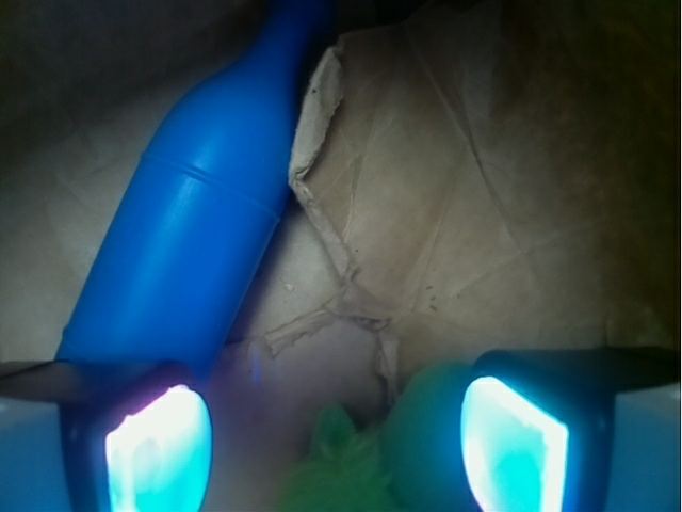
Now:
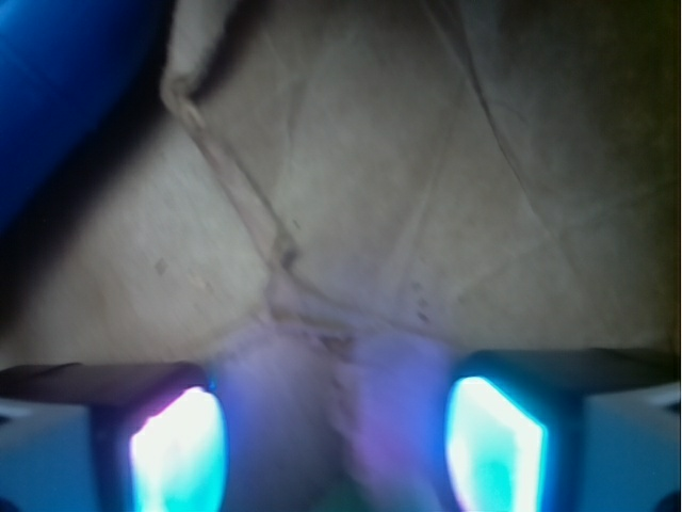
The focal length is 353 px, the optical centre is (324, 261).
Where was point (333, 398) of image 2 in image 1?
[376, 358]
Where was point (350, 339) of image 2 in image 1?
[386, 321]
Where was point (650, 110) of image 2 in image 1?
[594, 172]
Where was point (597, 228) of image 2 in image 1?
[554, 248]
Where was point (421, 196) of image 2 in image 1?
[434, 228]
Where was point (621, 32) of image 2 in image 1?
[578, 119]
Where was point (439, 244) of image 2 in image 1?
[445, 259]
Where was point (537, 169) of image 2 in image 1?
[514, 207]
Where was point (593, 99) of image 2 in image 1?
[554, 163]
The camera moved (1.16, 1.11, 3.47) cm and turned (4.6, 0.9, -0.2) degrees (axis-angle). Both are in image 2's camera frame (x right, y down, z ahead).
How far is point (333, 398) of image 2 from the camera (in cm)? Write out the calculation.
Same point in image 1: (376, 358)
Lens distortion: small
With the camera's turn undone = (376, 358) rotated by (-4.6, -0.9, 0.2) degrees = (371, 389)
Parallax in x = 371 - 333 = 38 px
Pixels from centre = 371 - 324 = 47 px
Depth = (focal length · move right - pixels from centre · move ahead) / parallax = (353 · 1.16 - 47 · 3.47) / 38 = (409.48 - 163.09) / 38 = 246.39 / 38 = 6.5 cm
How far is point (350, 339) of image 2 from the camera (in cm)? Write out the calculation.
Same point in image 1: (386, 321)
Lens distortion: small
With the camera's turn undone = (386, 321) rotated by (-4.6, -0.9, 0.2) degrees = (381, 351)
Parallax in x = 381 - 350 = 31 px
Pixels from centre = 381 - 324 = 57 px
Depth = (focal length · move right - pixels from centre · move ahead) / parallax = (353 · 1.16 - 57 · 3.47) / 31 = (409.48 - 197.79) / 31 = 211.69 / 31 = 6.8 cm
